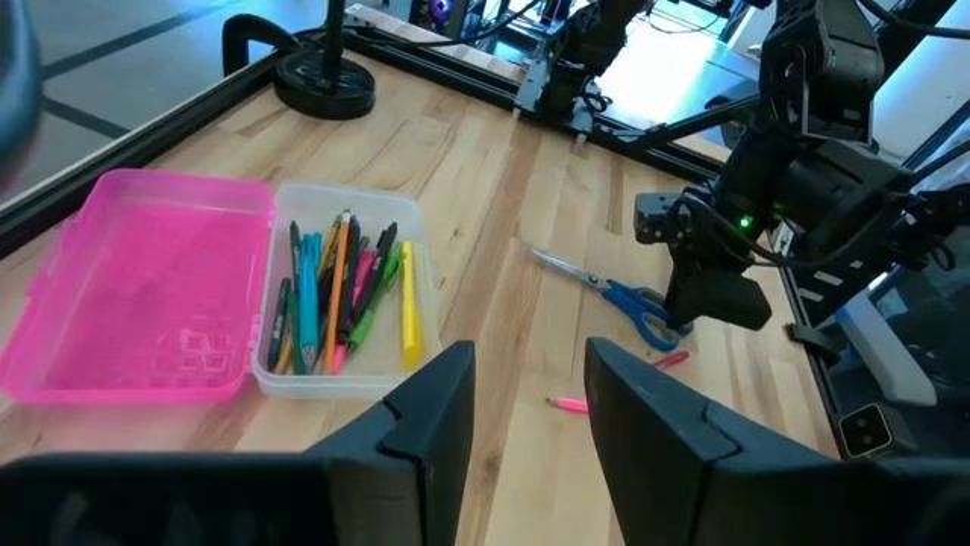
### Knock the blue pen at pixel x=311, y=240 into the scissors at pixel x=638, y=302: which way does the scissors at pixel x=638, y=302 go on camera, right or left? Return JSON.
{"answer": "right"}

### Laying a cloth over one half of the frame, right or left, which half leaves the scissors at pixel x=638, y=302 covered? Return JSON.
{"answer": "right"}

